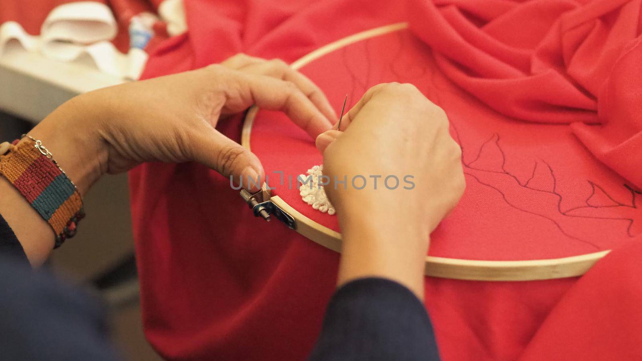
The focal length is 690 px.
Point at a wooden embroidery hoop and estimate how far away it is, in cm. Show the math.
Pixel: (431, 261)
Edge pixels: (253, 107), (572, 276)
Span in the image = √((572 − 253)² + (276 − 107)²) = 361 px
Real span ≈ 21.3 cm
Distance from the camera = focal length × real span / span in the image = 690 × 21.3 / 361 = 40.7 cm
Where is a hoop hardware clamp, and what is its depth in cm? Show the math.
Pixel: (266, 208)
Edge pixels: (240, 191), (296, 226)
Span in the image = √((296 − 240)² + (226 − 191)²) = 66 px
Real span ≈ 4.3 cm
Distance from the camera = focal length × real span / span in the image = 690 × 4.3 / 66 = 45.0 cm
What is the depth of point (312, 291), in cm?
46.4
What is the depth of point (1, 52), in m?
0.648
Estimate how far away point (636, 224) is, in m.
0.424
